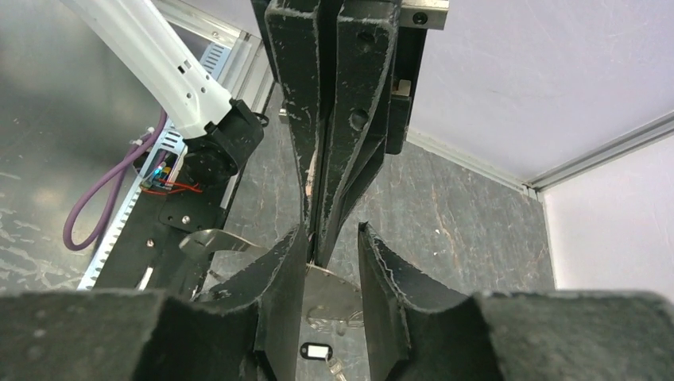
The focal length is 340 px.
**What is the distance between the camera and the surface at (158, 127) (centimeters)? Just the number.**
51.1

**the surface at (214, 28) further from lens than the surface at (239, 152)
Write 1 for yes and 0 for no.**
1

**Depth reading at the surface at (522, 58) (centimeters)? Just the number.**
60.9

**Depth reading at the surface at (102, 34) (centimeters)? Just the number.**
31.7

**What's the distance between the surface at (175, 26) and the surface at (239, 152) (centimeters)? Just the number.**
35.0

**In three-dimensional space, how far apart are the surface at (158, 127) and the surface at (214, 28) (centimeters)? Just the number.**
24.5

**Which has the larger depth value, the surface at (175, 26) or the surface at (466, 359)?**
surface at (175, 26)

